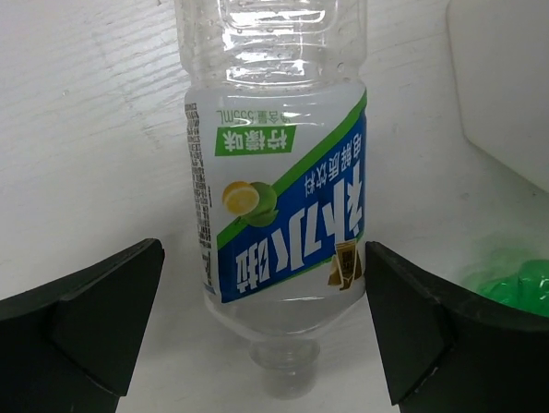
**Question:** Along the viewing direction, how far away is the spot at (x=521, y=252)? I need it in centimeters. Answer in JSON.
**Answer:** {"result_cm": 20.6}

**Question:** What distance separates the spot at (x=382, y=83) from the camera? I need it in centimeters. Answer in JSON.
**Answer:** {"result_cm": 17.6}

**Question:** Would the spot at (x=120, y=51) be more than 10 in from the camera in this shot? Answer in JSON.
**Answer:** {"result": false}

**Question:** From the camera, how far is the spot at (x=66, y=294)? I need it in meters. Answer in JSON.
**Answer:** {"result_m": 0.087}

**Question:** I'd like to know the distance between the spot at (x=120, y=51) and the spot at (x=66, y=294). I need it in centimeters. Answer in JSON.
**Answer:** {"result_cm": 11.7}

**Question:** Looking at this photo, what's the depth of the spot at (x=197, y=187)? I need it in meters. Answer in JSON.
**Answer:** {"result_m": 0.123}

